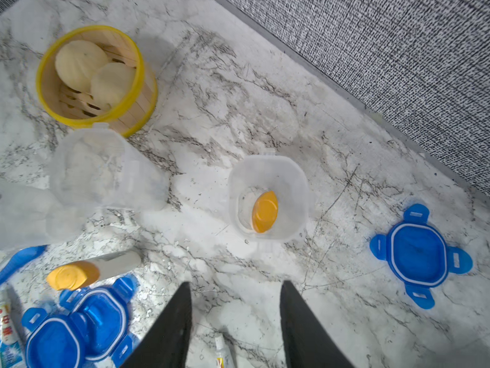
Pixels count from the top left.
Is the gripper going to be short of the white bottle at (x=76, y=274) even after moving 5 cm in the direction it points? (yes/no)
Yes
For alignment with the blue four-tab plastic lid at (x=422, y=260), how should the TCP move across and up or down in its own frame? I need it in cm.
The gripper should go 26.6 cm right and 15.0 cm down.
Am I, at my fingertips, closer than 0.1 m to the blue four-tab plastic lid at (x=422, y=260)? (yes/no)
No
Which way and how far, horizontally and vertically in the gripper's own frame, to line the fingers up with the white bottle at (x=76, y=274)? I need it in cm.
Aligning the claw with the white bottle at (x=76, y=274) in the gripper's frame takes 15.7 cm left and 8.4 cm down.
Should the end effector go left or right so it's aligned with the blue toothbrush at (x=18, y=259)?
I'm going with left.
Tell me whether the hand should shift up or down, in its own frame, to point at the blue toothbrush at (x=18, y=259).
In the tool frame, the vertical direction toward the blue toothbrush at (x=18, y=259) is down.
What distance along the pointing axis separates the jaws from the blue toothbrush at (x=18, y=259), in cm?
15.9 cm ahead.
